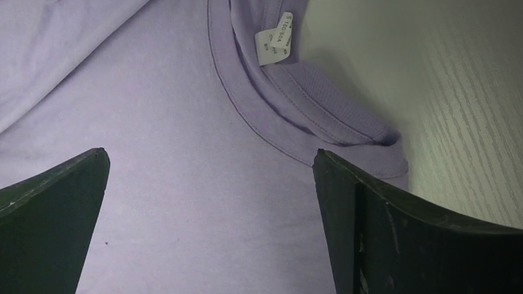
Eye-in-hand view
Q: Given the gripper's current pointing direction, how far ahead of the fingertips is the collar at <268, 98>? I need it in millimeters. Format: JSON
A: {"estimate_mm": 81}
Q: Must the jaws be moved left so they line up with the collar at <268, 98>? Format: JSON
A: {"estimate": false}
